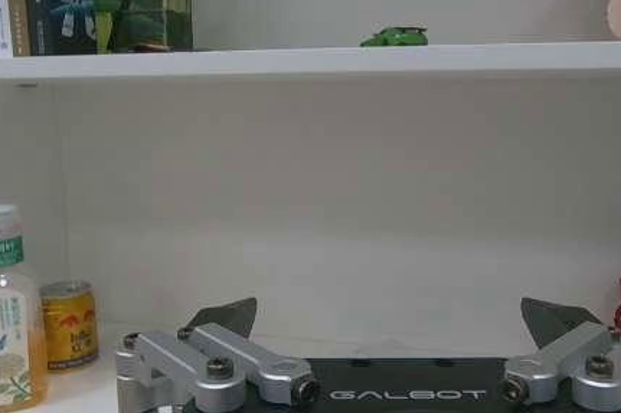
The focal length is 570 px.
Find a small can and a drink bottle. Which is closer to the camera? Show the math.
Small can: pixel (69, 324), depth ≈ 63.1 cm
Drink bottle: pixel (5, 308), depth ≈ 54.4 cm
Compare the depths: 54.4 < 63.1
Closer to the camera: drink bottle
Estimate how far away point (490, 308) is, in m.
0.672
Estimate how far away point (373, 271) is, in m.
0.696
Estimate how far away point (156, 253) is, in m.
0.759
